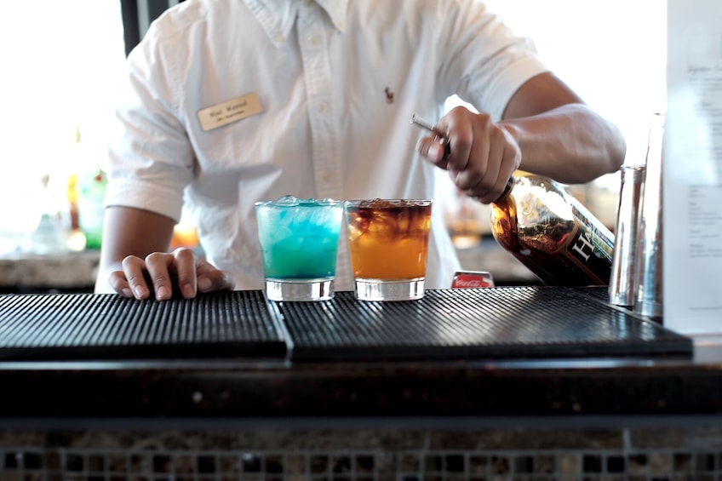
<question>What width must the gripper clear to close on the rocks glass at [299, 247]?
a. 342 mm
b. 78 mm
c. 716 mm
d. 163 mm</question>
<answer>b</answer>
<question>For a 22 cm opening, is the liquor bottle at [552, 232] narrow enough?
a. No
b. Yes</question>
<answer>b</answer>
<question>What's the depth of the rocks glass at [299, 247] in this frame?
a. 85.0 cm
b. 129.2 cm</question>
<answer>b</answer>
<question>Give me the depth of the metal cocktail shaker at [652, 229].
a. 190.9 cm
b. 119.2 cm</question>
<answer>b</answer>
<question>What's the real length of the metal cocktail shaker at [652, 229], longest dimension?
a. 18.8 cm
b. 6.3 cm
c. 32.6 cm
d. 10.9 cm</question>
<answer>a</answer>
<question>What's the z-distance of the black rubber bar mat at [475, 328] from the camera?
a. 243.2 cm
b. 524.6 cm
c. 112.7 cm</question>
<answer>c</answer>
